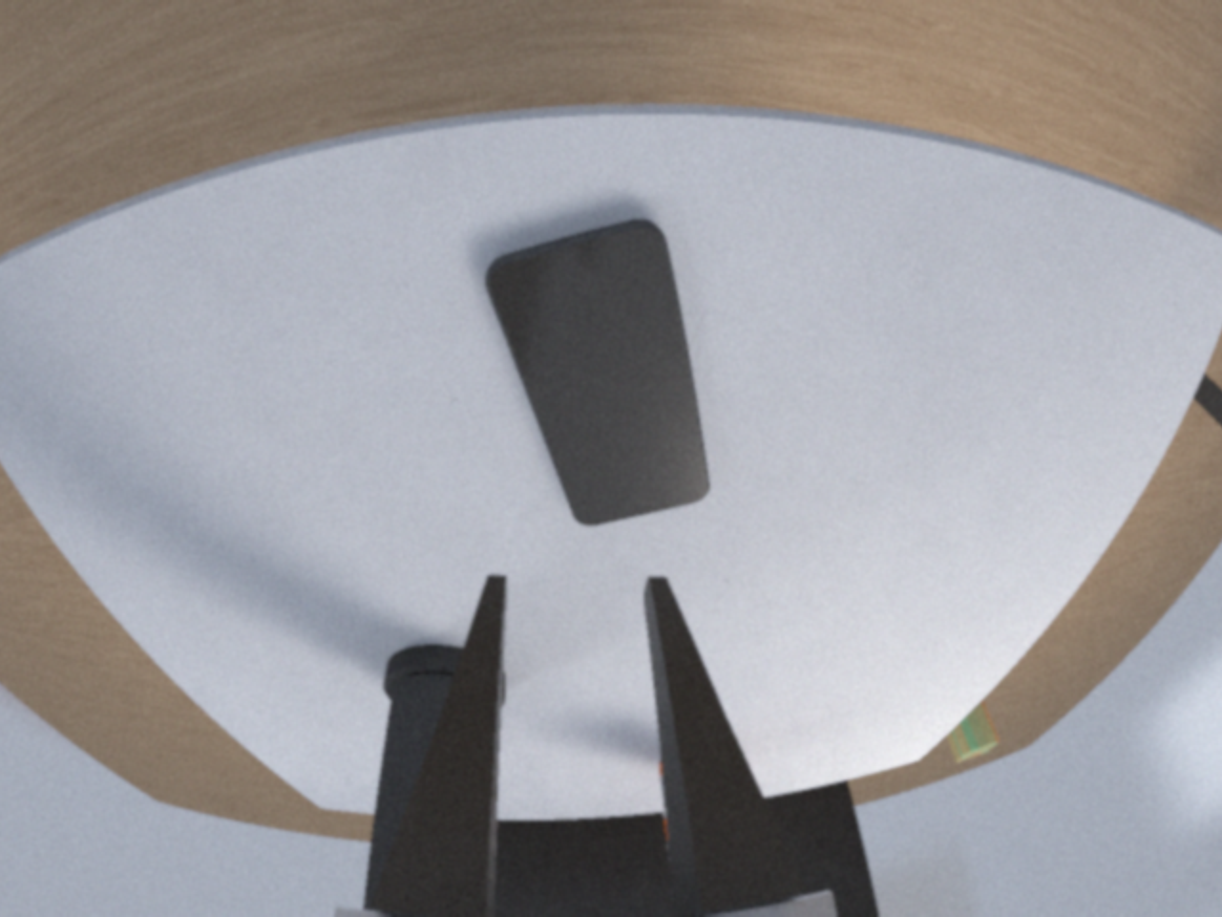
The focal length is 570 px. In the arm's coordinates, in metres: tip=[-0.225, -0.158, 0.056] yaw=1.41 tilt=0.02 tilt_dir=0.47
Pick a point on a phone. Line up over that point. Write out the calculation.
Phone: at (606, 367)
Spot straight below the gripper: (561, 357)
Offset right in the picture ≈ 0.018 m
Offset up in the picture ≈ -0.004 m
Picture right, in the arm's axes = (cos(yaw), sin(yaw)) = (cos(1.41), sin(1.41)) = (0.160, 0.987)
Picture up, in the arm's axes = (-sin(yaw), cos(yaw)) = (-0.987, 0.160)
Move = offset right * picture right + offset up * picture up = 0.018 * (0.160, 0.987) + (-0.004) * (-0.987, 0.160) = (0.007, 0.017) m
New position = tip + move = (-0.225, -0.158) + (0.007, 0.017) = (-0.218, -0.141) m
Distance to move = sqrt(0.007^2 + 0.017^2) = 0.018 m
Lined up already (within 0.02 m)? 0.018 < 0.02, so yes
